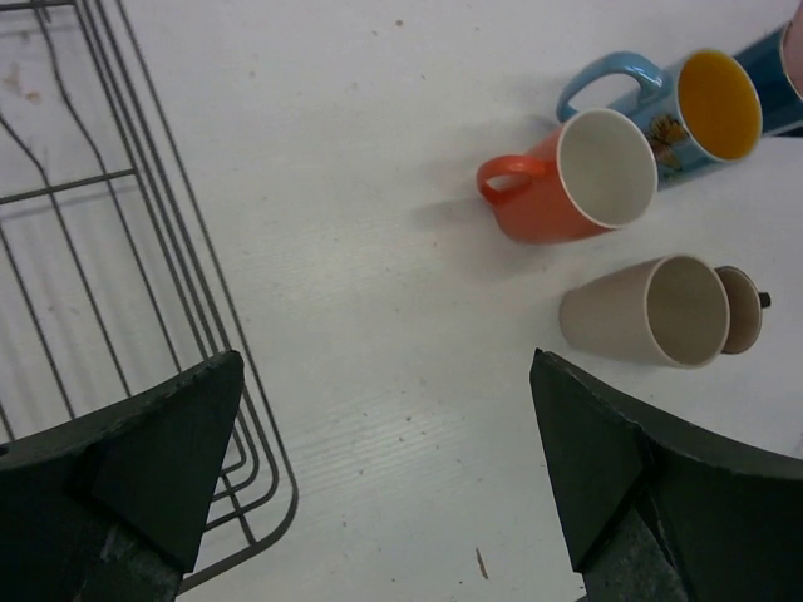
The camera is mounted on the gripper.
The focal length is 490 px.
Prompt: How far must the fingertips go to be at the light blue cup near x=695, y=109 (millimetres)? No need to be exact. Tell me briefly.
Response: 379 mm.

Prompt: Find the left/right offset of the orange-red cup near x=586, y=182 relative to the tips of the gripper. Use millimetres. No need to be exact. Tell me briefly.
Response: Should be 147 mm right.

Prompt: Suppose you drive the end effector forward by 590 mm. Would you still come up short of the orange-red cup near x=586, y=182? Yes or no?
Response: No

